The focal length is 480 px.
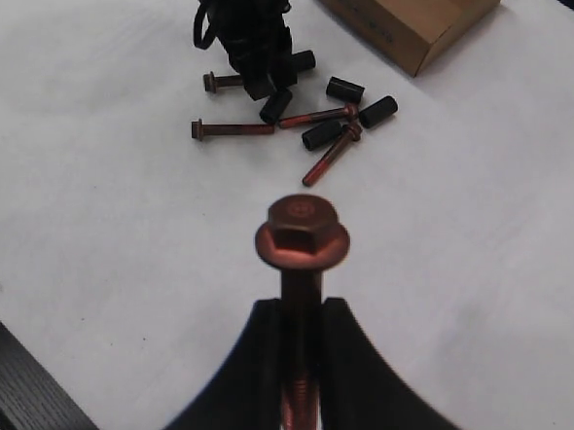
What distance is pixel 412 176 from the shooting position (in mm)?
433

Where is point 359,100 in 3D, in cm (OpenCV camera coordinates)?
(6.9, -10.8, 44.9)

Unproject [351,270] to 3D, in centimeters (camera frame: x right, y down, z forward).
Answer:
(5.4, 4.6, 40.1)

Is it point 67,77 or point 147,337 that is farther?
point 67,77

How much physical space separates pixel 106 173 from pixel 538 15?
472 millimetres

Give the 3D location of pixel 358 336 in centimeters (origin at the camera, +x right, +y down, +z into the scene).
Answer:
(1.5, 2.4, 9.9)

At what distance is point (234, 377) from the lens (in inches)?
3.38

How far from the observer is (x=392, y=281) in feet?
1.310

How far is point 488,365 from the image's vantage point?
38.0 cm

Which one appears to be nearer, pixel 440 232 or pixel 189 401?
pixel 189 401

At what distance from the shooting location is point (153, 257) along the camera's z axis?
15.64 inches

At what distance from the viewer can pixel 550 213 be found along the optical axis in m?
0.427

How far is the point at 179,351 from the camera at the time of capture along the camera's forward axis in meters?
0.374

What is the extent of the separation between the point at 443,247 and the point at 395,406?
13.96 inches

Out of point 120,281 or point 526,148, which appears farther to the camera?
point 526,148

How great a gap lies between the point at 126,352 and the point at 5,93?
0.264m

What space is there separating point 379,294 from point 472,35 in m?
0.295

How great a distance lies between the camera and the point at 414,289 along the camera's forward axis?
0.398 metres

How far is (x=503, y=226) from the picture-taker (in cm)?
42.1

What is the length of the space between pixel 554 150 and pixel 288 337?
0.434m

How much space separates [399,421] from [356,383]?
0.039ft
